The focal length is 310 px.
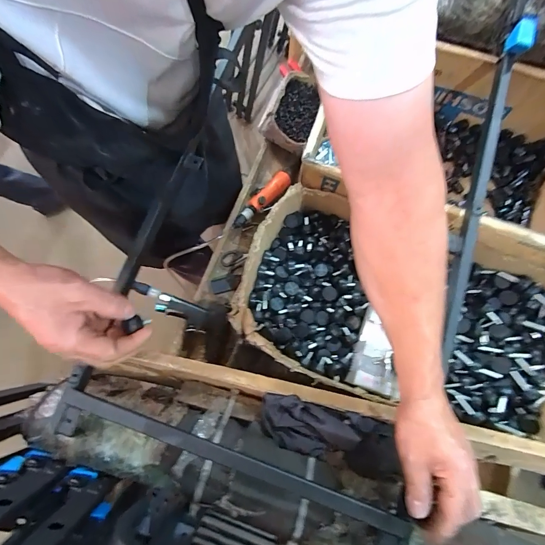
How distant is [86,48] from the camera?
0.895ft

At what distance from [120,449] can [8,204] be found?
52.27 inches

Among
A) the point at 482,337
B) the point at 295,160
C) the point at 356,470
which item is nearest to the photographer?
the point at 356,470

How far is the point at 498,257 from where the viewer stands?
23.52 inches

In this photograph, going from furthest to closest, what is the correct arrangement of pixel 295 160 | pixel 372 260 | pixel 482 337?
pixel 295 160
pixel 482 337
pixel 372 260

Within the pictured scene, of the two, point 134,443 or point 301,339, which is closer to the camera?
point 134,443

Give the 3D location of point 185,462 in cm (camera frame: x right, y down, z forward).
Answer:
(-11.7, 25.9, 41.5)

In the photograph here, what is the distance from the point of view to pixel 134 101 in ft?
1.100

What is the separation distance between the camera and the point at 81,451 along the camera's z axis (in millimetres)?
429

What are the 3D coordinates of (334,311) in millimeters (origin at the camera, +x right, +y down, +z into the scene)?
(120, 77, 612)

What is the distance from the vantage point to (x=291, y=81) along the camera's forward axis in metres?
0.762

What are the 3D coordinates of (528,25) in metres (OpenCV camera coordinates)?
(0.425, -0.408, 0.545)

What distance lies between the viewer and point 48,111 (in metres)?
0.300

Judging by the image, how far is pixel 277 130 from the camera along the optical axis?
737mm

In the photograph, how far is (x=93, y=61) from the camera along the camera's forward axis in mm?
284

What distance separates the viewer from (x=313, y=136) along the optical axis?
23.17 inches

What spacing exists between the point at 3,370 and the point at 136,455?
1.772 m

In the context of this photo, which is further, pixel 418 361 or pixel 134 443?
pixel 134 443

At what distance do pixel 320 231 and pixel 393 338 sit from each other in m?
0.323

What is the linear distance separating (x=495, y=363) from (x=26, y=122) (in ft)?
2.567

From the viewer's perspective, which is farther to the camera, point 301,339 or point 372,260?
point 301,339

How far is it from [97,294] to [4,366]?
1.912m

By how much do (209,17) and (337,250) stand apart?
44.7 centimetres
